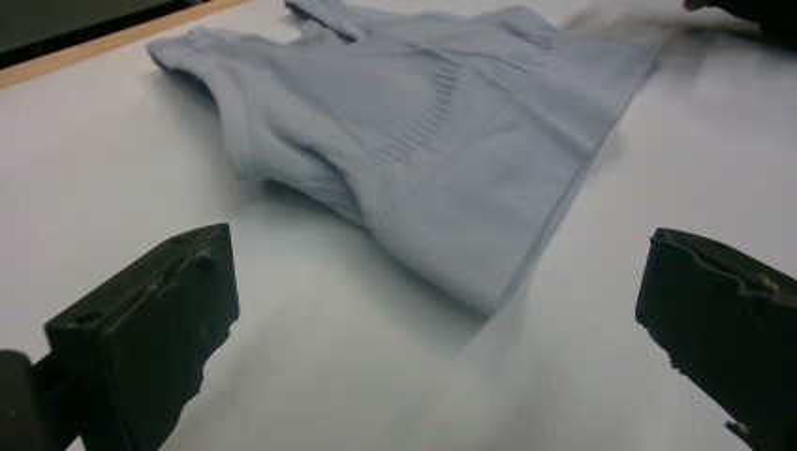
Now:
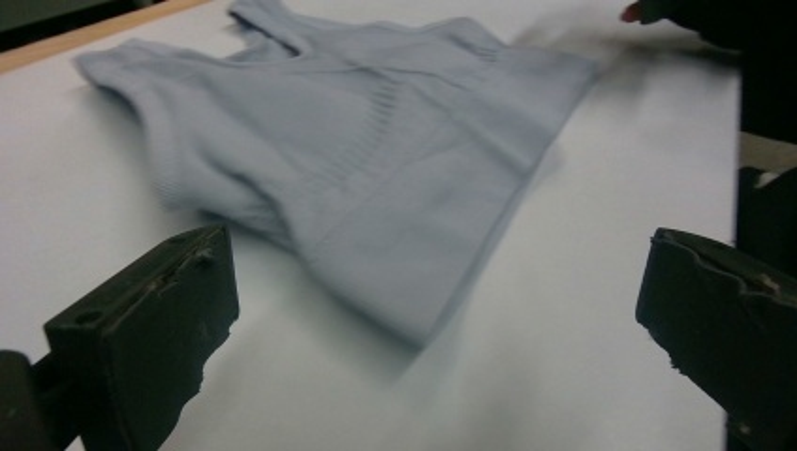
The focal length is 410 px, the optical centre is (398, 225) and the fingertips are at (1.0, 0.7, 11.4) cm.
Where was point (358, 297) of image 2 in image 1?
[426, 265]
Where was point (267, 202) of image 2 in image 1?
[336, 172]
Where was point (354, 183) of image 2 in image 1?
[418, 158]
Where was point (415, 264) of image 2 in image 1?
[480, 237]
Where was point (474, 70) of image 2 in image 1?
[531, 56]
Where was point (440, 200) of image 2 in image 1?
[502, 178]
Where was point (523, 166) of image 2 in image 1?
[584, 148]
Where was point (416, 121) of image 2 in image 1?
[477, 101]
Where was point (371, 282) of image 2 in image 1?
[438, 252]
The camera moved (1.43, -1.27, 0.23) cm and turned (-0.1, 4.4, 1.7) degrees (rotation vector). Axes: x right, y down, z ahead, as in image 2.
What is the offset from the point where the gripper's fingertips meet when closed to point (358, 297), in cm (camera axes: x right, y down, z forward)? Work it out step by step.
Same point in image 1: (426, 265)
Lens distortion: small
Corrected for the turn = (426, 265) rotated by (0.1, -4.4, -1.7) degrees = (396, 264)
Parallax in x = 396 - 358 = 38 px
Pixels from centre = 396 - 398 = -2 px
Depth = (focal length · move right - pixels from centre · move ahead) / parallax = (410 · 1.43 - (-2) · 0.23) / 38 = (586.3 - (-0.46)) / 38 = 586.76 / 38 = 15.4 cm
Right of the camera = (x - centre x) · depth / focal length = (358 - 398) · 15.4 / 410 = -1.5 cm
Down from the camera = (y - centre y) · depth / focal length = (297 - 225) · 15.4 / 410 = 2.7 cm
Offset = (right, down, depth) - fingertips = (-1.5, 2.7, 15.4) - (1.0, 0.7, 11.4) = (-2.5, 2.0, 4.0) cm
Would the fingertips close on that exact spot? no
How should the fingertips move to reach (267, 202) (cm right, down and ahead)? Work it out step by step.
Same point in image 1: (336, 172)
Lens distortion: small
Corrected for the turn = (336, 172) rotated by (0.1, -4.4, -1.7) degrees = (302, 173)
Parallax in x = 302 - 267 = 35 px
Pixels from centre = 302 - 398 = -96 px
Depth = (focal length · move right - pixels from centre · move ahead) / parallax = (410 · 1.43 - (-96) · 0.23) / 35 = (586.3 - (-22.08)) / 35 = 608.38 / 35 = 17.4 cm
Right of the camera = (x - centre x) · depth / focal length = (267 - 398) · 17.4 / 410 = -5.6 cm
Down from the camera = (y - centre y) · depth / focal length = (202 - 225) · 17.4 / 410 = -1.0 cm
Offset = (right, down, depth) - fingertips = (-5.6, -1.0, 17.4) - (1.0, 0.7, 11.4) = (-6.6, -1.7, 6.0) cm
Would the fingertips close on that exact spot? no
